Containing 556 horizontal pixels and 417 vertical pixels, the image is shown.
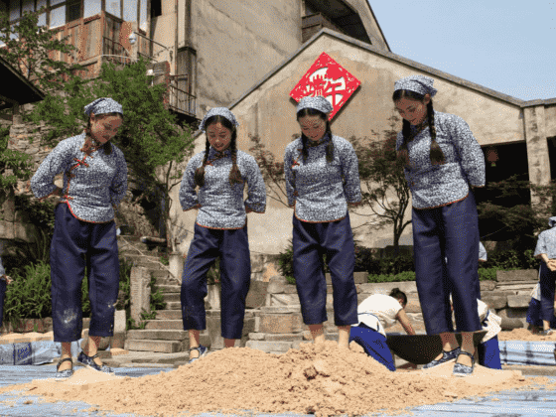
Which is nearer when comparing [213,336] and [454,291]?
[454,291]

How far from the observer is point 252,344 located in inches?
321

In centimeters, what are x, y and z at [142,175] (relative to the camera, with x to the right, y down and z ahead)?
(-394, -97, 1580)

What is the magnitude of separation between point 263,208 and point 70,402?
2152 millimetres

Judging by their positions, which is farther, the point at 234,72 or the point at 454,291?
the point at 234,72

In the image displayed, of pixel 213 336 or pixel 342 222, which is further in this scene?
pixel 213 336

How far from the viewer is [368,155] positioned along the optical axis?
1260 cm

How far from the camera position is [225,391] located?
2.64 m

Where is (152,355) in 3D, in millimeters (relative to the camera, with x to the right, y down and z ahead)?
(-1857, 2182, 8035)

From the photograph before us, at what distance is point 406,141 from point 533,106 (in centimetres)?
1062

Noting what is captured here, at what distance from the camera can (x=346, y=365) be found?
2675mm

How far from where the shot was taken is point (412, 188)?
3.52 meters

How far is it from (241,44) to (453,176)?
18951 mm

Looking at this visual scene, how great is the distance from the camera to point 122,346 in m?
9.59

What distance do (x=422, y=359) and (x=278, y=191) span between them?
11321 mm

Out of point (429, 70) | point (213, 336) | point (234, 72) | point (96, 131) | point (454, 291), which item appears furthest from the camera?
point (234, 72)

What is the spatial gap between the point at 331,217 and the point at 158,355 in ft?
16.7

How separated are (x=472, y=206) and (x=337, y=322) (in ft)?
3.91

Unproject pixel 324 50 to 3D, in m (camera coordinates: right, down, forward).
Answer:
(1.35, -4.64, 15.79)

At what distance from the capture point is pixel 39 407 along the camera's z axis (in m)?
2.62

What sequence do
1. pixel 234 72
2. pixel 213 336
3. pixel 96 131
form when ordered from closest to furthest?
pixel 96 131 < pixel 213 336 < pixel 234 72

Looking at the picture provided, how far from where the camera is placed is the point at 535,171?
492 inches

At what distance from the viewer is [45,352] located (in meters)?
6.78
